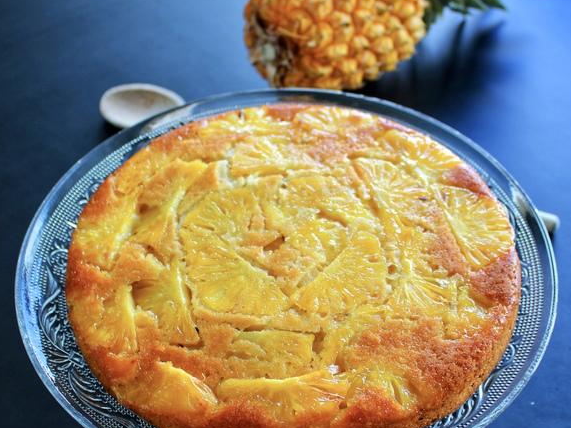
I need the length of the caramelized pineapple slice at (x=291, y=392).
about 6.5cm

The round cake at (x=294, y=284) from the caramelized pineapple slice at (x=291, y=392), distance?
about 6.5cm

depth from camera for the round cake at (x=294, y=284)
about 61.7cm

